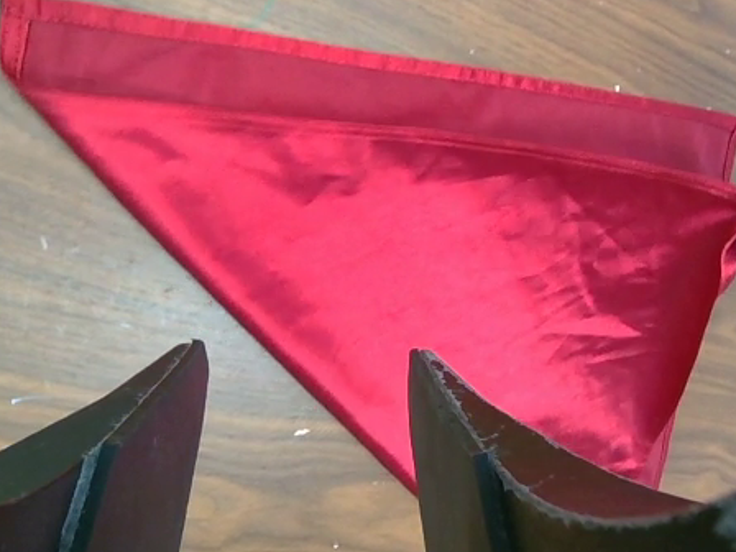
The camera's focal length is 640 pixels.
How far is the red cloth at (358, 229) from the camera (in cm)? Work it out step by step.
Real span ≈ 19.7 cm
Endpoints: (329, 408), (387, 56)
Apparent span = sqrt((387 - 329)^2 + (408 - 56)^2) = 357 px
Distance = focal length * real span / apparent span = 640 * 19.7 / 357 = 35.3 cm
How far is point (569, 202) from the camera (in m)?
0.399
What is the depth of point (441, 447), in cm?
10.4
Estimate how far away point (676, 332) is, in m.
0.465
